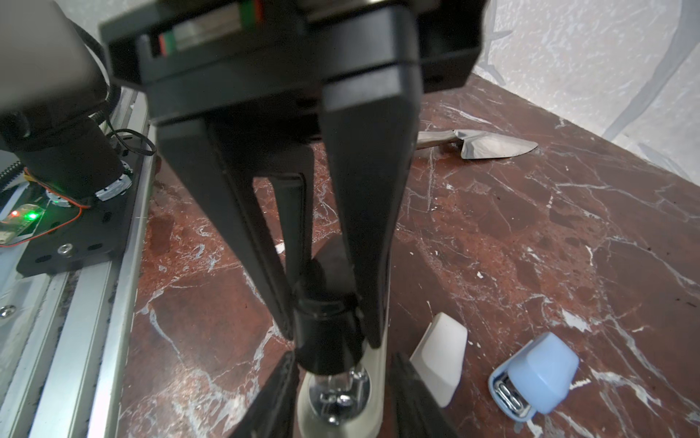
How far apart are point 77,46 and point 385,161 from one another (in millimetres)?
282

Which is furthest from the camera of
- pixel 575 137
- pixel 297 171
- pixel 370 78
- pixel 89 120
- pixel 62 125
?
pixel 575 137

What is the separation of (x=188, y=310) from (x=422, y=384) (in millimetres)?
192

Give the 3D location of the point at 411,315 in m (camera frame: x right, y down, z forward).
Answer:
(0.058, 0.073, 0.204)

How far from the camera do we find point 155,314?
0.192 meters

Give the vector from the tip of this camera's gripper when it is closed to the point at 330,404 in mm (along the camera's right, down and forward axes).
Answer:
(-3, 15, 0)

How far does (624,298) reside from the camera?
0.227 meters

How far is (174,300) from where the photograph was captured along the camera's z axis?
201 millimetres

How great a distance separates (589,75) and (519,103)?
111mm

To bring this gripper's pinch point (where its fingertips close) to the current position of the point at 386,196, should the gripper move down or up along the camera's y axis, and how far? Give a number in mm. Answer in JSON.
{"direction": "up", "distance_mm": 56}

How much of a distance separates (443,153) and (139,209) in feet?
1.296

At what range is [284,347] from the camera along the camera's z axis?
18.2cm

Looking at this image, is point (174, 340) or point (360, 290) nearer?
point (360, 290)

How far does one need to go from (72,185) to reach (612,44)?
0.799 metres

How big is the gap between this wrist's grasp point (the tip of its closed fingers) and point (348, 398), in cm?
1.4

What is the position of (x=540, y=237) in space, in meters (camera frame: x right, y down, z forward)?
(0.219, 0.017, 0.270)

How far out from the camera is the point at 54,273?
0.205 metres

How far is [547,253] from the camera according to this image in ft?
0.841

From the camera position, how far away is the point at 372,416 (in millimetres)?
99

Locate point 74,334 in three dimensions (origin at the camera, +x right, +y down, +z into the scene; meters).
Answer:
(-0.195, 0.077, 0.180)

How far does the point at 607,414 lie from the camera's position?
16.8 centimetres

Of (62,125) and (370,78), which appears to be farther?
(62,125)

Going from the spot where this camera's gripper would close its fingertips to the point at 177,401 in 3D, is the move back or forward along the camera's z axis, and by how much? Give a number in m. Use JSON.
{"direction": "forward", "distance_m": 0.063}

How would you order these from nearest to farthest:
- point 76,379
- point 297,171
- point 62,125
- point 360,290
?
1. point 360,290
2. point 297,171
3. point 76,379
4. point 62,125

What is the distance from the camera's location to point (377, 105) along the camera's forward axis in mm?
49

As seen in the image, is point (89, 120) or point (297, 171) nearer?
point (297, 171)

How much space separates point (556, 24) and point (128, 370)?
0.812 meters
